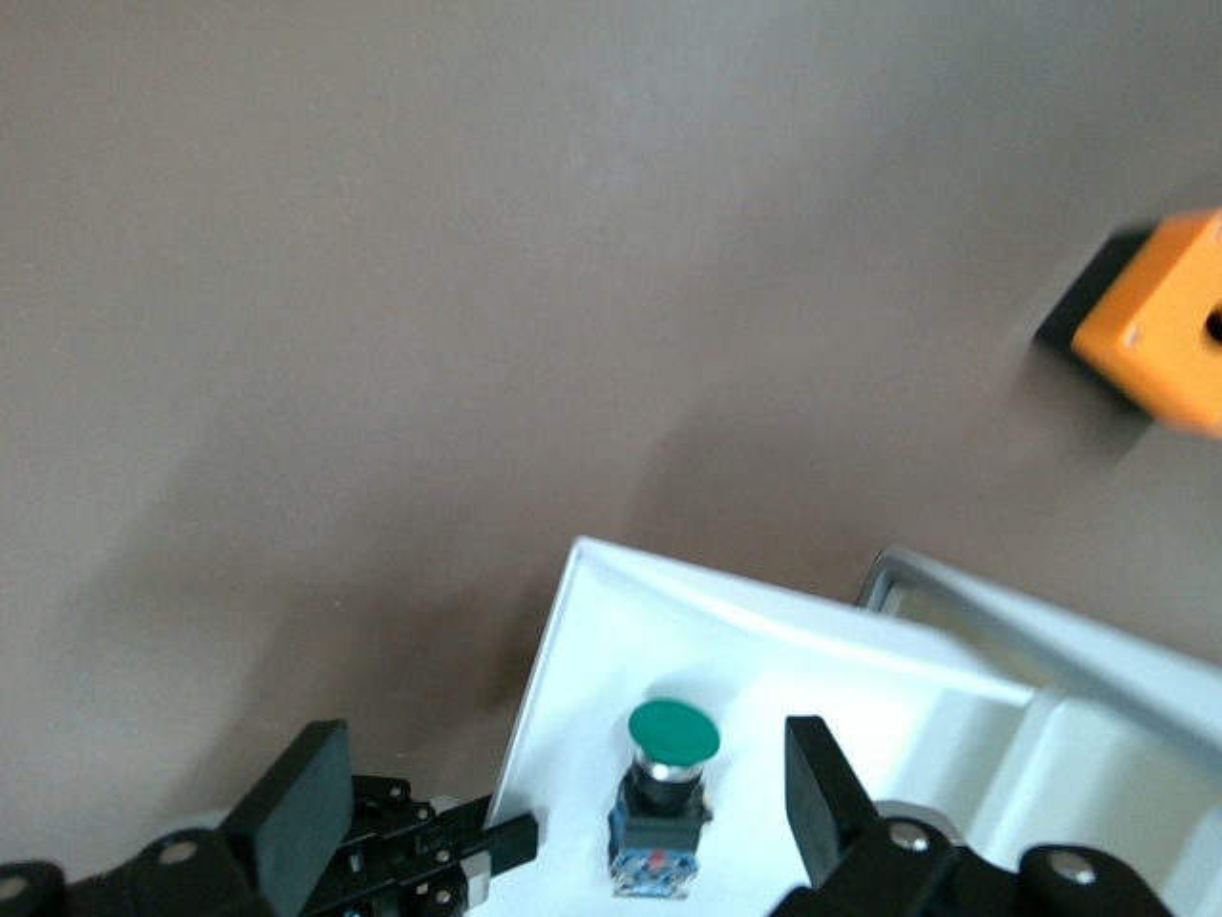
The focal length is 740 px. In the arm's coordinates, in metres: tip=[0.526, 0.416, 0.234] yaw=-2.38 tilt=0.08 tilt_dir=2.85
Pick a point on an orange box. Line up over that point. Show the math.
Orange box: pixel (1156, 325)
Where the gripper would land: (570, 572)
Gap right in the image ~ 0.270 m
Gap up in the image ~ 0.086 m
Image right, in the arm's axes = (cos(yaw), sin(yaw)) = (cos(-2.38), sin(-2.38)) = (-0.724, -0.690)
Image up, in the arm's axes = (-sin(yaw), cos(yaw)) = (0.690, -0.724)
Move = gap right * image right + gap up * image up = 0.270 * (-0.724, -0.690) + 0.086 * (0.690, -0.724) = (-0.136, -0.249) m
Target = tip + move = (0.526, 0.416) + (-0.136, -0.249) = (0.390, 0.167) m
Length of the move = sqrt((-0.136)**2 + (-0.249)**2) = 0.284 m
Lined up before the move (within 0.02 m)? 0.284 >= 0.02, so no
